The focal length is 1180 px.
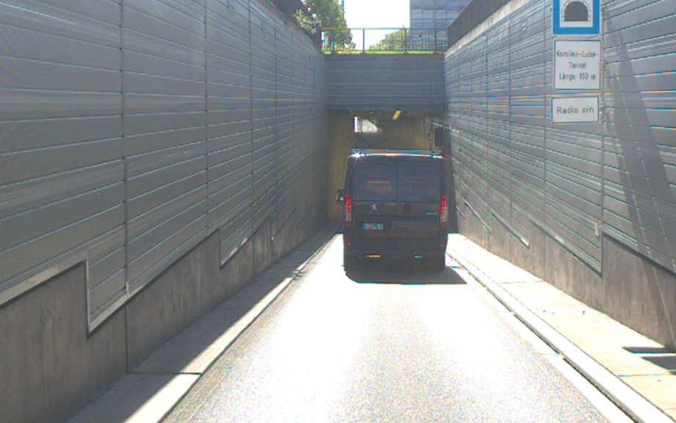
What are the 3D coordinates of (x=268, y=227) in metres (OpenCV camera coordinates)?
(-1.30, 0.28, 22.04)

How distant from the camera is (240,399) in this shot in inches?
344

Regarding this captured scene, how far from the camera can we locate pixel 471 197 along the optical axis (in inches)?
1390

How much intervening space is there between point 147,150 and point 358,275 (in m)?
11.1

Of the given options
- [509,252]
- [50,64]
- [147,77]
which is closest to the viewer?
[50,64]

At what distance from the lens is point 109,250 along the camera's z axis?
29.5 feet

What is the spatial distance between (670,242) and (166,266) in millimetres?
4846

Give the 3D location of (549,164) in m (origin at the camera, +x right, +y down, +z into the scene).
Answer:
(3.48, -0.73, 19.23)

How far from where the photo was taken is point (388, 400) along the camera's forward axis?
8802 millimetres

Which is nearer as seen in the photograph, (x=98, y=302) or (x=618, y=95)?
(x=98, y=302)

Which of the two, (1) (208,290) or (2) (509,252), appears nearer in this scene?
(1) (208,290)

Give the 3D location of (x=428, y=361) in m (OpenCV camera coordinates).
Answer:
(0.83, 1.31, 10.77)

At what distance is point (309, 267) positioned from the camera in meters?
23.1

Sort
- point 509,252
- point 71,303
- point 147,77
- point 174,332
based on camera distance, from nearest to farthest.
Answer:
1. point 71,303
2. point 147,77
3. point 174,332
4. point 509,252

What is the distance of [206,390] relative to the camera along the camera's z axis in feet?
30.2

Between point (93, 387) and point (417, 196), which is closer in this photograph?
point (93, 387)

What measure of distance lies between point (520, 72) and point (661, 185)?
1135 centimetres

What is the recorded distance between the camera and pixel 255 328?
1313 centimetres

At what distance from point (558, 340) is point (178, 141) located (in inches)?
172

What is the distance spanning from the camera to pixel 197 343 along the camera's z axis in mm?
11668

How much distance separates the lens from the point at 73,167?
310 inches

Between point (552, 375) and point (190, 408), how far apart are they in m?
3.20

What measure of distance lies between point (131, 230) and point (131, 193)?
11.6 inches
